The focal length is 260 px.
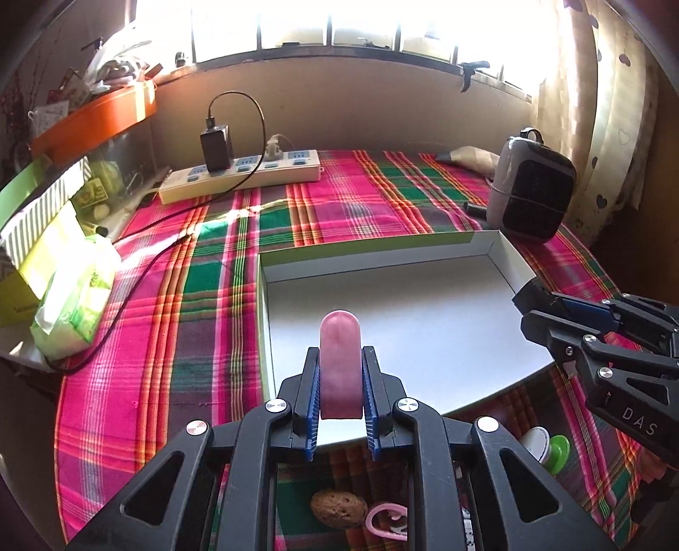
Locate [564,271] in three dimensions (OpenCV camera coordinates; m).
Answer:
(0.303, -0.023, 0.256)

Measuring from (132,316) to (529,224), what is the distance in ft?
1.490

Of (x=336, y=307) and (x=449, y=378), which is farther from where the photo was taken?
(x=336, y=307)

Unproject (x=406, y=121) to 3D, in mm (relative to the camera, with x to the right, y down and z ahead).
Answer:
(146, -363, 474)

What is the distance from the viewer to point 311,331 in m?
0.191

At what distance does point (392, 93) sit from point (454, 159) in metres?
0.190

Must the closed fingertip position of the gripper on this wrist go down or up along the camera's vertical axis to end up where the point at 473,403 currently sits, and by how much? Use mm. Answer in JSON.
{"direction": "down", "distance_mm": 31}

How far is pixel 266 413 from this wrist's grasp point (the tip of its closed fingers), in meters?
0.062

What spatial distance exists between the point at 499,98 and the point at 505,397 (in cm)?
65.5

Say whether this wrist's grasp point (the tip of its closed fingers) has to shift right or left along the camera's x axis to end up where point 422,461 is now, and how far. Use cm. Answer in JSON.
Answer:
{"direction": "right", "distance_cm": 2.1}

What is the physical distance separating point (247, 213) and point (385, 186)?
0.646ft

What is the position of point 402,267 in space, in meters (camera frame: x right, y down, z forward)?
(0.058, -0.020, 0.238)

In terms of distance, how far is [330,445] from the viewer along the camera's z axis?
0.115m

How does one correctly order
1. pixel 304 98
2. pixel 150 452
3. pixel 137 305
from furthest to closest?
pixel 304 98 > pixel 137 305 > pixel 150 452

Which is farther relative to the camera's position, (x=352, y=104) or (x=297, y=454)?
(x=352, y=104)

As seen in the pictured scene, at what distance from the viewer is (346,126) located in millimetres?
474

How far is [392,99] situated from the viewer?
1.432ft

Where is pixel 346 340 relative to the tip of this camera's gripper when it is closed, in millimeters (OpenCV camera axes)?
(3, -13, -22)

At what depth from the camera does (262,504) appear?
41mm

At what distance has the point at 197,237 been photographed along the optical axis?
0.873 ft

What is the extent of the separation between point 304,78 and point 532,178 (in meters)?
0.440

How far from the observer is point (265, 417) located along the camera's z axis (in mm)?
71

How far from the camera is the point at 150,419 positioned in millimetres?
135

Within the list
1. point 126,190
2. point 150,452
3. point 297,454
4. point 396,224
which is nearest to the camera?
point 297,454

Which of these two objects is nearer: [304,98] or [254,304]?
[254,304]

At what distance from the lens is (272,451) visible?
0.062 metres

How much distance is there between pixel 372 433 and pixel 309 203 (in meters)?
0.283
